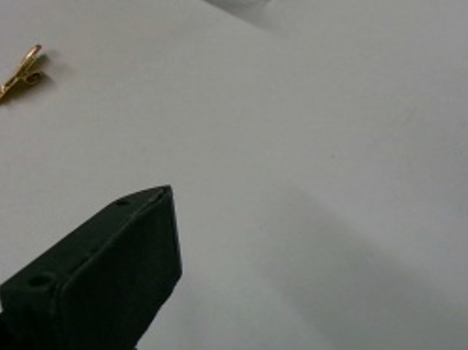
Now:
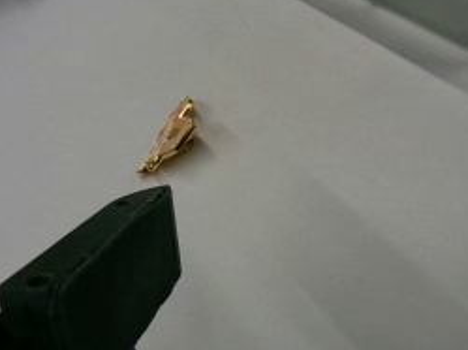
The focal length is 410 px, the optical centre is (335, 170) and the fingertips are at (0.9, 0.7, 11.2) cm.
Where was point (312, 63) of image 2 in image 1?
[144, 14]
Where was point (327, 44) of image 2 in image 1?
[158, 0]
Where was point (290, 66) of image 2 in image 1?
[127, 18]
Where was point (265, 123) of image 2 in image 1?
[99, 59]
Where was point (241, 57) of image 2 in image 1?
[90, 16]
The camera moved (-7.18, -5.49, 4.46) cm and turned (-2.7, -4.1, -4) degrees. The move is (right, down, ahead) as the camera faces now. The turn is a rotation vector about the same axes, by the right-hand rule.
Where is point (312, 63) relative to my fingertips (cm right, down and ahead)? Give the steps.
Same point in image 1: (144, 14)
Lens distortion: small
With the camera's turn undone = (144, 14) rotated by (2.7, 4.1, 4) degrees = (187, -15)
Shift in x = 187 - 312 = -125 px
Pixels from centre = 187 - 335 = -148 px
Depth = (focal length · move right - pixels from centre · move ahead) / shift = (410 · (-7.18) - (-148) · 4.46) / (-125) = (-2943.8 - (-660.08)) / (-125) = -2283.72 / (-125) = 18.3 cm
Right of the camera = (x - centre x) · depth / focal length = (312 - 335) · 18.3 / 410 = -1.0 cm
Down from the camera = (y - centre y) · depth / focal length = (63 - 170) · 18.3 / 410 = -4.8 cm
Offset = (right, down, depth) - fingertips = (-1.0, -4.8, 18.3) - (0.9, 0.7, 11.2) = (-1.9, -5.5, 7.1) cm
Would the fingertips close on that exact spot? no
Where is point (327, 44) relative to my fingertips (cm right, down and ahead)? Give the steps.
Same point in image 1: (158, 0)
Lens distortion: small
With the camera's turn undone = (158, 0) rotated by (2.7, 4.1, 4) degrees = (201, -29)
Shift in x = 201 - 327 = -126 px
Pixels from centre = 201 - 335 = -134 px
Depth = (focal length · move right - pixels from centre · move ahead) / shift = (410 · (-7.18) - (-134) · 4.46) / (-126) = (-2943.8 - (-597.64)) / (-126) = -2346.16 / (-126) = 18.6 cm
Right of the camera = (x - centre x) · depth / focal length = (327 - 335) · 18.6 / 410 = -0.4 cm
Down from the camera = (y - centre y) · depth / focal length = (44 - 170) · 18.6 / 410 = -5.7 cm
Offset = (right, down, depth) - fingertips = (-0.4, -5.7, 18.6) - (0.9, 0.7, 11.2) = (-1.3, -6.4, 7.4) cm
Would the fingertips close on that exact spot? no
